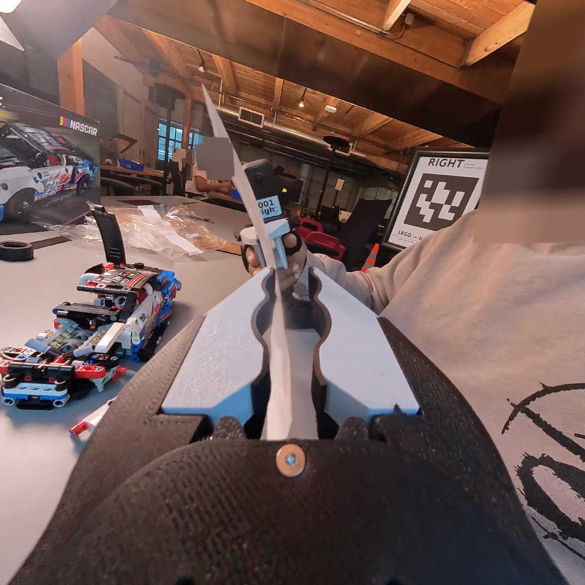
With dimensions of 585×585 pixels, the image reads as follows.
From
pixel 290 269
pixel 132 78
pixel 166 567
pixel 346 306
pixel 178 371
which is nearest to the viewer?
pixel 166 567

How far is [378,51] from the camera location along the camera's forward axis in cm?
320.1

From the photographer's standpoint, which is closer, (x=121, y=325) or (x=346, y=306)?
(x=346, y=306)

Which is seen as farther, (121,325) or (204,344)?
(121,325)

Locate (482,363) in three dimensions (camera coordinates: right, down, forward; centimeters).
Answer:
(19.6, 7.3, 25.3)

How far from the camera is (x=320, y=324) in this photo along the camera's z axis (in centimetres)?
10.4

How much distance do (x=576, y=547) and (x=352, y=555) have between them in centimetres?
23.2

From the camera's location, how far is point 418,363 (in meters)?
0.076

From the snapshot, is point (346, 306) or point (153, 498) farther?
point (346, 306)

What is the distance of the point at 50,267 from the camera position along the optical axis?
0.414 m

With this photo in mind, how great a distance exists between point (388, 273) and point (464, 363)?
0.241 metres

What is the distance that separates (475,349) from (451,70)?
480.4 cm

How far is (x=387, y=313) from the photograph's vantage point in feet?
1.306

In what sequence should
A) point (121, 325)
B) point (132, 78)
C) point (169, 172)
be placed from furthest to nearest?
1. point (132, 78)
2. point (169, 172)
3. point (121, 325)

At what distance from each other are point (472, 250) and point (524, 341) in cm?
15.1

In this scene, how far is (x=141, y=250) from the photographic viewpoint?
599 millimetres

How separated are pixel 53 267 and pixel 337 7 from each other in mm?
4408

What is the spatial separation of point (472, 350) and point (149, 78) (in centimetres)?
712.4

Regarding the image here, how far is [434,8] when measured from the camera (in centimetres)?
293.3

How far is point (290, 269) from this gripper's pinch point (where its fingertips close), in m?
0.217

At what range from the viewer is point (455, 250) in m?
0.365

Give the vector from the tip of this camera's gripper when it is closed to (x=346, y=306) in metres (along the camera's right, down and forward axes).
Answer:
(0.022, 0.020, -0.052)

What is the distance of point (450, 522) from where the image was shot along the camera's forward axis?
4.2 cm

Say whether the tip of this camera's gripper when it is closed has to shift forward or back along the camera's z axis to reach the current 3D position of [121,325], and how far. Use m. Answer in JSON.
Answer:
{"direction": "forward", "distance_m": 0.095}

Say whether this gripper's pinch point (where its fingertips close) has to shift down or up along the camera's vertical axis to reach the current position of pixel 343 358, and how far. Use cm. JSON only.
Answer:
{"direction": "down", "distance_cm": 3.5}

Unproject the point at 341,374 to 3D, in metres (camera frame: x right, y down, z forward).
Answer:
(0.014, 0.024, 0.073)

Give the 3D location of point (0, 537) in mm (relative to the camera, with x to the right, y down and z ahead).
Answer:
(-157, 132, 132)
